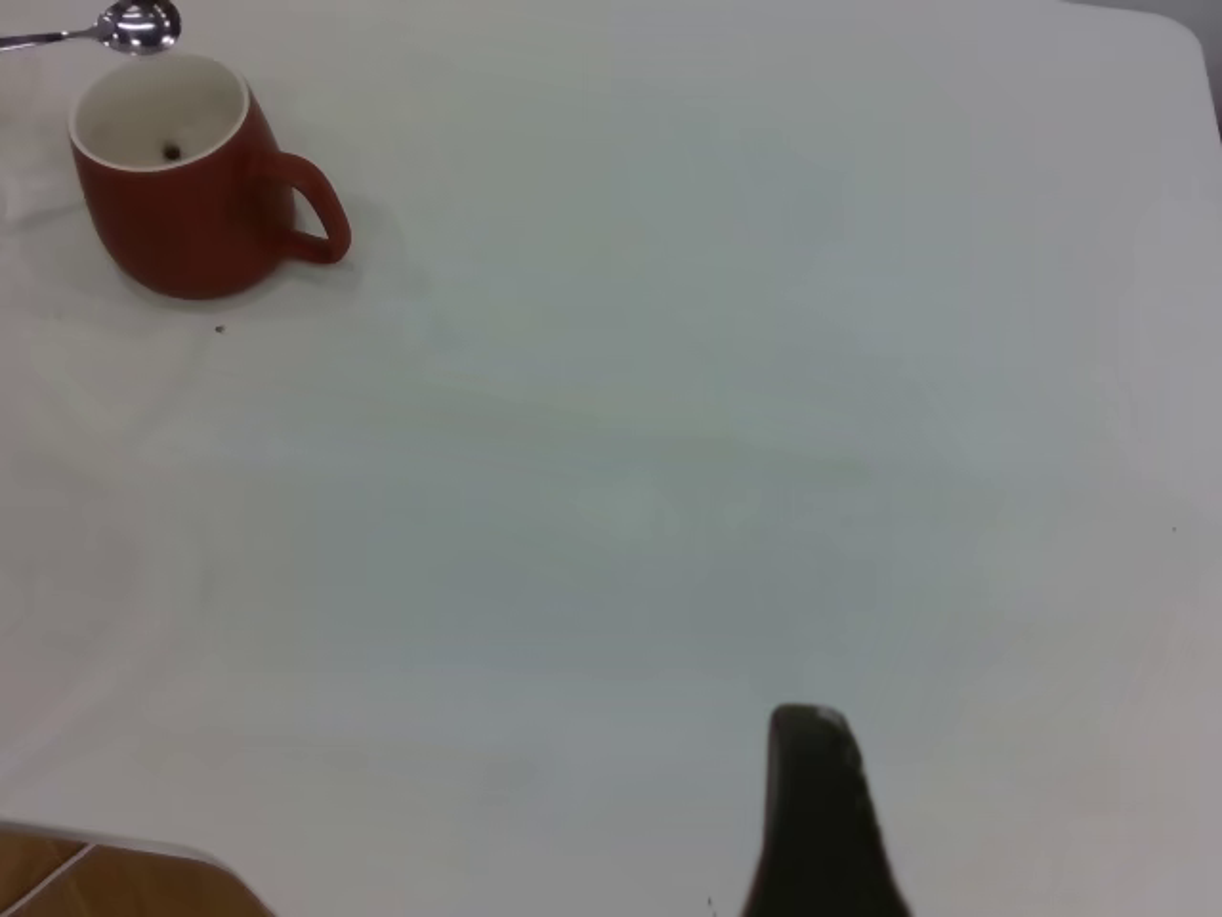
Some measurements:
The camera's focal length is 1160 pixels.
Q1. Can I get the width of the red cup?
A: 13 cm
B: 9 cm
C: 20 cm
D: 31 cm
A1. B

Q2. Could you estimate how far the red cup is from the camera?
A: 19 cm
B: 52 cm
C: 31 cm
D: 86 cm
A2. B

